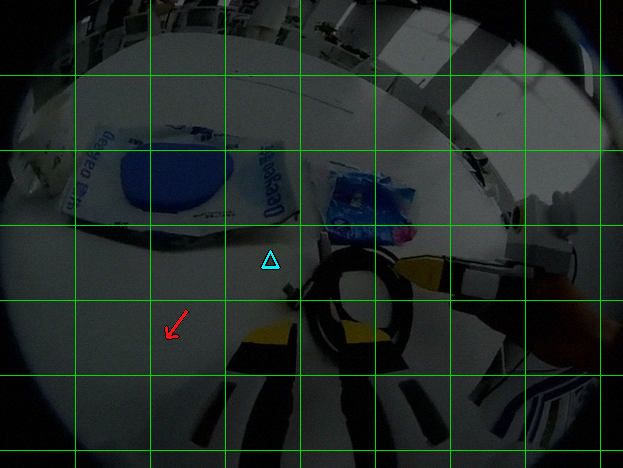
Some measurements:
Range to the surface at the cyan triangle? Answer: Approx. 149 millimetres
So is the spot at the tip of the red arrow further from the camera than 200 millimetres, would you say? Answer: No
